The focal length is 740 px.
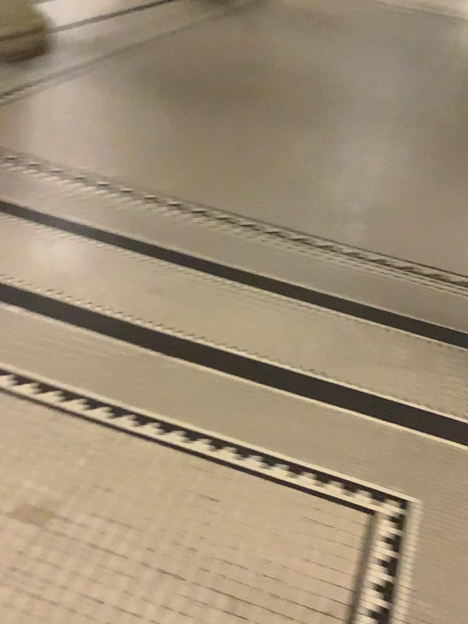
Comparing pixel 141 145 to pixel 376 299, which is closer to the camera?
pixel 376 299

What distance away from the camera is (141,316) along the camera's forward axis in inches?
105

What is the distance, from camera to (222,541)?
1.84 meters

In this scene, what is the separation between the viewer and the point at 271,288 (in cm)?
297

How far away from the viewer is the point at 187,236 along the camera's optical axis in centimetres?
328

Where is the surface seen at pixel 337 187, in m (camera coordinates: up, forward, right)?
(0.68, 4.06, 0.56)

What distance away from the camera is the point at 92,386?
7.49 ft

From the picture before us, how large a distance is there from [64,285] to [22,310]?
8.8 inches

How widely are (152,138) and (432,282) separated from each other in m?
1.90

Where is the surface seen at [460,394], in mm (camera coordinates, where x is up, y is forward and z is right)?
(-280, 2520, 771)

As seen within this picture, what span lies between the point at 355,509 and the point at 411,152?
10.9 feet

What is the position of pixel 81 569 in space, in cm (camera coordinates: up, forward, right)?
(-59, 170, -35)

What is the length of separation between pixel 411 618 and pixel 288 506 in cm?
42

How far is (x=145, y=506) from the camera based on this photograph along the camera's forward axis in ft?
6.23

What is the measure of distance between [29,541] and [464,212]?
309 centimetres

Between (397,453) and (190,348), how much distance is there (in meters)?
0.77

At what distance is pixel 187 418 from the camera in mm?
2213

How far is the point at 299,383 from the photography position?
243cm

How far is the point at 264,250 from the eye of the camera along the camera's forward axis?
10.7 feet
